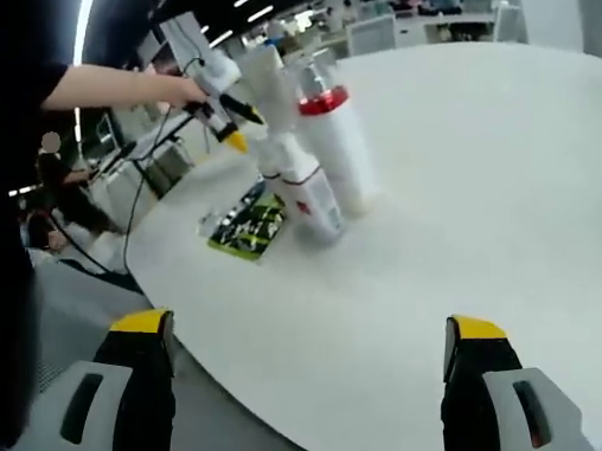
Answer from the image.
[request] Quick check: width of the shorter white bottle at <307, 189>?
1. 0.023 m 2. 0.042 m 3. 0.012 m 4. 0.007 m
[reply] 2.
